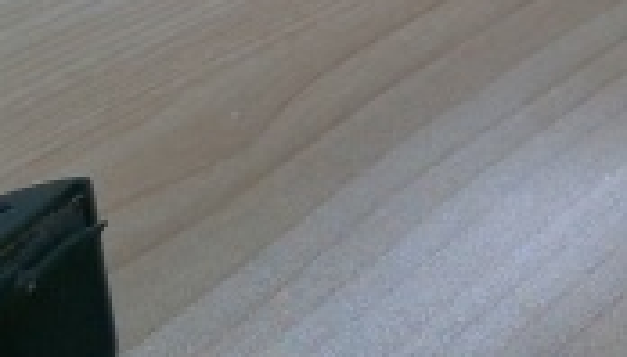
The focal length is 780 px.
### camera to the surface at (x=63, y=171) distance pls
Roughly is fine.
approx. 15 centimetres

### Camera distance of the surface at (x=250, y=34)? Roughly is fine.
approx. 17 centimetres

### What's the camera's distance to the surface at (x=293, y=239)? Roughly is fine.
approx. 14 centimetres

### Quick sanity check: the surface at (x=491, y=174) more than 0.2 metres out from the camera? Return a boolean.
false

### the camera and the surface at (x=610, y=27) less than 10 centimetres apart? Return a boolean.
false

